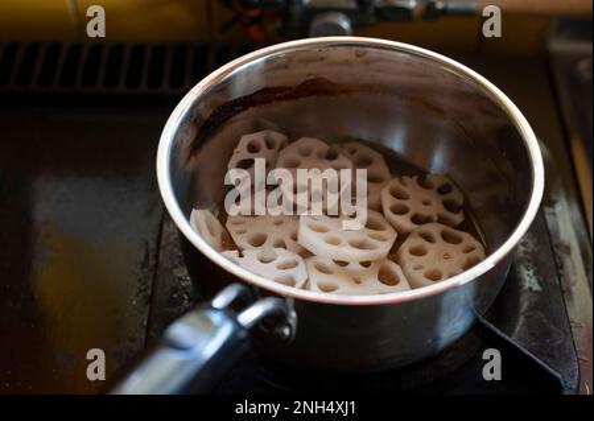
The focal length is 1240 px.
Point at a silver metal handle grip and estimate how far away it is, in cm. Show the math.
Location: (198, 347)
Edges: (114, 393), (280, 298)
Span in pixels = sqrt((280 - 114)^2 + (393 - 298)^2) = 191 px
Real span: about 7.9 cm
Distance from the camera = focal length * real span / span in pixels = 1240 * 7.9 / 191 = 51.3 cm
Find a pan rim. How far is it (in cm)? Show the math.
Location: (350, 298)
Edges: (157, 161), (543, 185)
Span in pixels = sqrt((543 - 157)^2 + (185 - 161)^2) = 387 px
Real span: about 17.8 cm
Distance from the camera = focal length * real span / span in pixels = 1240 * 17.8 / 387 = 57.0 cm
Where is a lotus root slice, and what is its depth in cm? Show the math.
Location: (355, 277)
Edges: (308, 272), (407, 281)
Span in pixels = sqrt((407 - 308)^2 + (281 - 272)^2) = 99 px
Real span: about 4.9 cm
Distance from the camera = focal length * real span / span in pixels = 1240 * 4.9 / 99 = 61.4 cm
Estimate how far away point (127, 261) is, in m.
0.659
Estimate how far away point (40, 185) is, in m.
0.703
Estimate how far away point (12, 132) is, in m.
0.736
